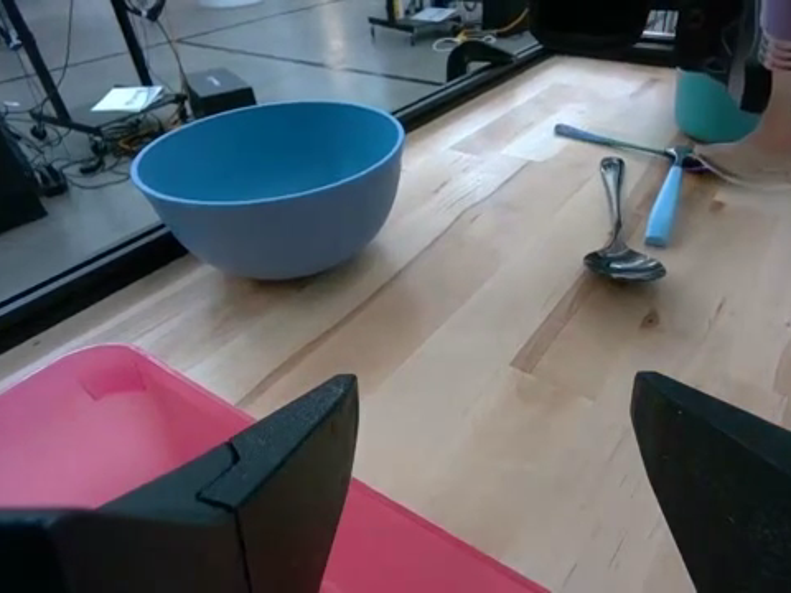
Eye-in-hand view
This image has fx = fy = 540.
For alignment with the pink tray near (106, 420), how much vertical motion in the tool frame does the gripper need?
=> Down by 4.8 centimetres.
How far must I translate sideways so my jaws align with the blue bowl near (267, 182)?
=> Left by 13.7 centimetres.
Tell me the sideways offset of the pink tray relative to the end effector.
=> Left by 13.2 centimetres.
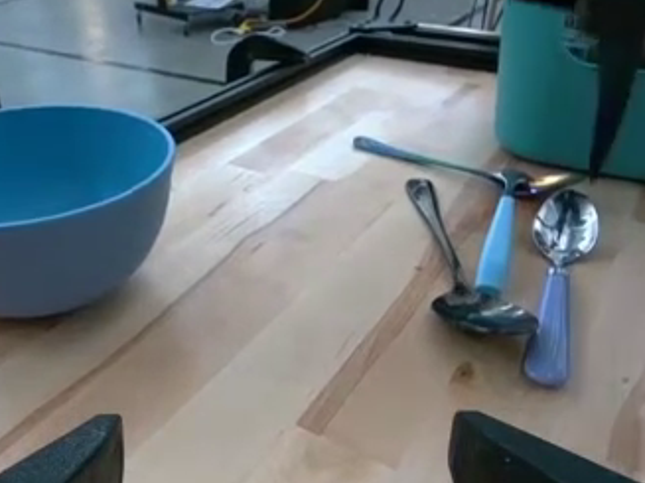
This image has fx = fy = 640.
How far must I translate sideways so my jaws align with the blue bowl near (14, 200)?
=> Left by 13.8 centimetres.
